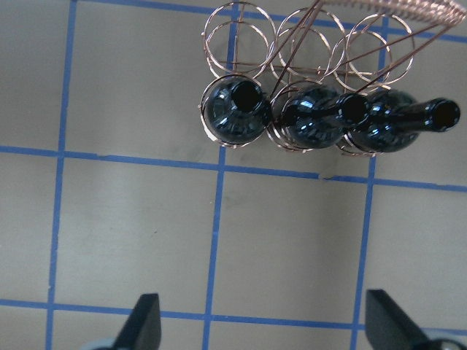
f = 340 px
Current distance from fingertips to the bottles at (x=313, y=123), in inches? 9
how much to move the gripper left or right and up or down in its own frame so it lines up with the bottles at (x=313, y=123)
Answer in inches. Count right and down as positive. [3, -4]
